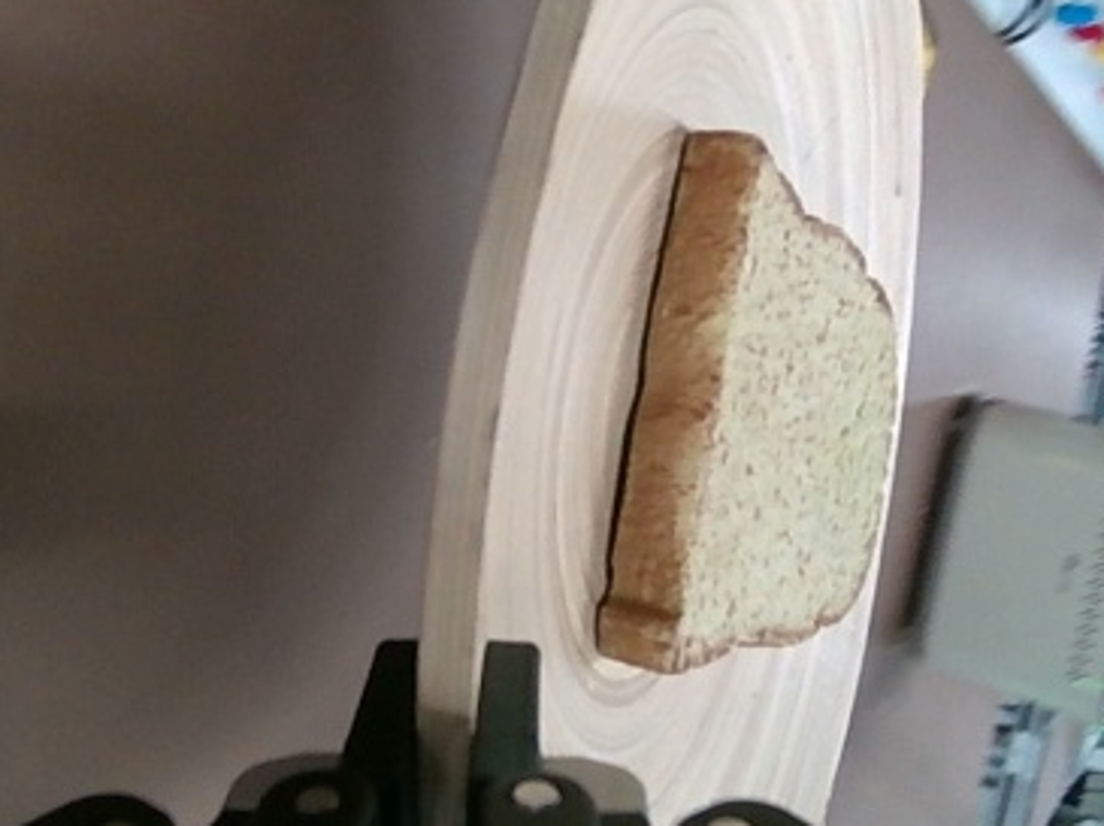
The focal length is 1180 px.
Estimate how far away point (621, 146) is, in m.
0.217
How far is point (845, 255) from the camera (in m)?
0.301
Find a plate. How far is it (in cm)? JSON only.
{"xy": [733, 25], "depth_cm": 25.1}
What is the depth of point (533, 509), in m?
0.204
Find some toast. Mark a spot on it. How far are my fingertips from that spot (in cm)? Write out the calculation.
Where the fingertips would meet: at (453, 756), depth ~ 16.4 cm
Toast: at (775, 406), depth ~ 27.5 cm
Forward = object depth - fingertip depth = 27.5 - 16.4 = 11.1 cm
Right of the fingertips ~ 6.9 cm
Down from the fingertips ~ -4.0 cm
Straight-line distance = sqrt(forward**2 + right**2 + down**2) = sqrt(11.1**2 + 6.9**2 + (-4.0)**2) = 13.7 cm
